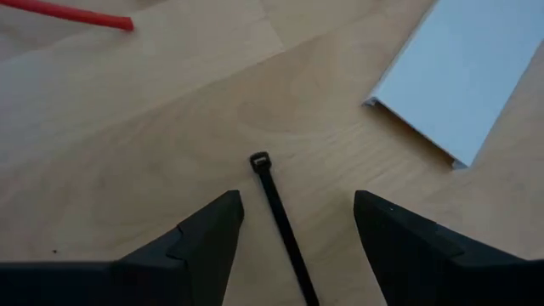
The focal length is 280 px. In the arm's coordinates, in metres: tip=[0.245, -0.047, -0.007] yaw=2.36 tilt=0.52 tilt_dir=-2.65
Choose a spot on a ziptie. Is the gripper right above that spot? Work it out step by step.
Ziptie: pixel (280, 223)
Spot straight below the gripper: (297, 203)
Offset right in the image ≈ -0.006 m
Offset up in the image ≈ -0.008 m
Image right, in the arm's axes = (cos(yaw), sin(yaw)) = (cos(2.36), sin(2.36)) = (-0.710, 0.704)
Image up, in the arm's axes = (-sin(yaw), cos(yaw)) = (-0.704, -0.710)
Move = offset right × image right + offset up × image up = -0.006 × (-0.710, 0.704) + (-0.008) × (-0.704, -0.710) = (0.010, 0.001) m
New position = tip + move = (0.245, -0.047) + (0.010, 0.001) = (0.255, -0.046) m
Length of the move = √(0.010² + 0.001²) = 0.010 m
Lined up (within 0.02 m)? 0.010 < 0.02, so yes
